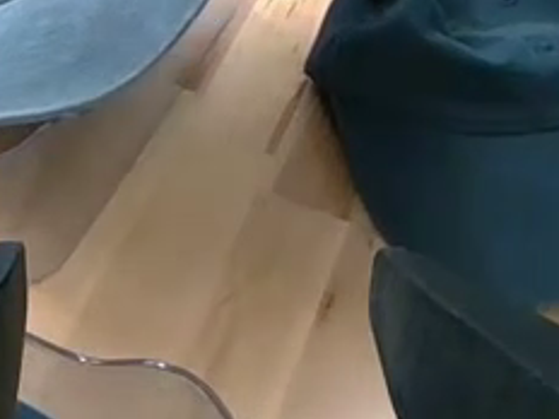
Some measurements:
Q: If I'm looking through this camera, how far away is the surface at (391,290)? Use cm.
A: 10.5cm.
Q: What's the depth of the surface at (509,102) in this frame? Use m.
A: 0.349m.
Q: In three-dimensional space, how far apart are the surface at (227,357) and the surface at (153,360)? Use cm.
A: 3.1cm.
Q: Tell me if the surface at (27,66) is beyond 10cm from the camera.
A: Yes.
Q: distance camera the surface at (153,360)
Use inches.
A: 12.7in.
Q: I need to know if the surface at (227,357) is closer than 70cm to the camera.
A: Yes.
